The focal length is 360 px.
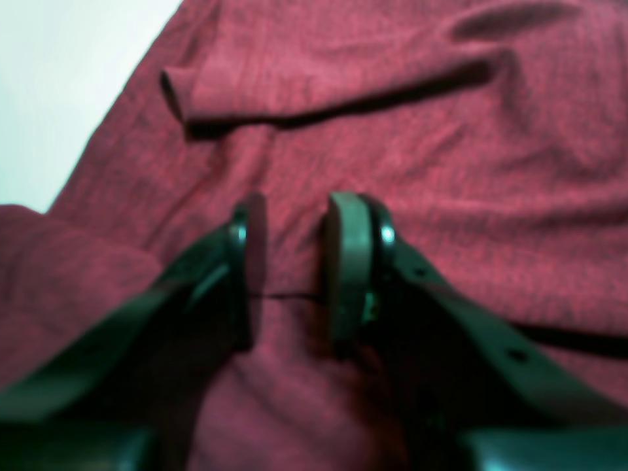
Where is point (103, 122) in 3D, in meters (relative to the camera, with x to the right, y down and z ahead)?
(-0.087, -0.047, 0.144)

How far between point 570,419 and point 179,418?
0.07 m

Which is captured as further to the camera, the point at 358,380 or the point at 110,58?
the point at 110,58

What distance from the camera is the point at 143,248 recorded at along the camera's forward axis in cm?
13.1

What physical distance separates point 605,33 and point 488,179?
0.262 feet

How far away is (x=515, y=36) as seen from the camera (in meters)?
0.15

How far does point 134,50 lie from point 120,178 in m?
0.07

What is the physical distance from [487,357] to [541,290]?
2.88 inches

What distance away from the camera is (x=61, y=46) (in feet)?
0.53

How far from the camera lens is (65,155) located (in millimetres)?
141

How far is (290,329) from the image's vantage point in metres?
0.12

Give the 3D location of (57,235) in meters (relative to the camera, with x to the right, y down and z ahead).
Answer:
(-0.095, 0.000, 0.127)

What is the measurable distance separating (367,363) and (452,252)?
49 millimetres

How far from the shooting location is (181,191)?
138mm

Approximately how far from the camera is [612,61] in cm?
14.2

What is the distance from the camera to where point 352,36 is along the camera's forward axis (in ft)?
0.51

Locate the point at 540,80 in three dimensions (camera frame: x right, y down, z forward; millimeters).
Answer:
(89, -61, 142)

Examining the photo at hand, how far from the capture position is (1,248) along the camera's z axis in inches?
4.92

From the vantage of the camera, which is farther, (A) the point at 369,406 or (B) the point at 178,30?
(B) the point at 178,30

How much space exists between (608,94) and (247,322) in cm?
15.8

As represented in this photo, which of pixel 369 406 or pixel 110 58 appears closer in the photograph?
pixel 369 406
